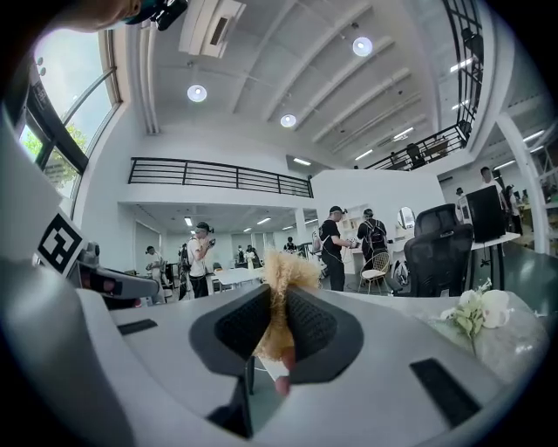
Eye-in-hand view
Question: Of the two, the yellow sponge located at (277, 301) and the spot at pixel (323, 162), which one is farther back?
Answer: That would be the spot at pixel (323, 162).

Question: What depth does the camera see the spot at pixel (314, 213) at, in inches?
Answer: The spot at pixel (314, 213) sits about 209.9 inches away.

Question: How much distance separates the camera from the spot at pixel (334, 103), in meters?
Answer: 3.926 meters or so.

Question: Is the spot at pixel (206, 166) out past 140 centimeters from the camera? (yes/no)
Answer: Yes.

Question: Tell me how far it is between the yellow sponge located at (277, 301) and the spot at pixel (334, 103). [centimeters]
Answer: Straight line: 642.0 centimeters.

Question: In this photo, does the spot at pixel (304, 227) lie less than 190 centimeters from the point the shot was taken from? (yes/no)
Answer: No.

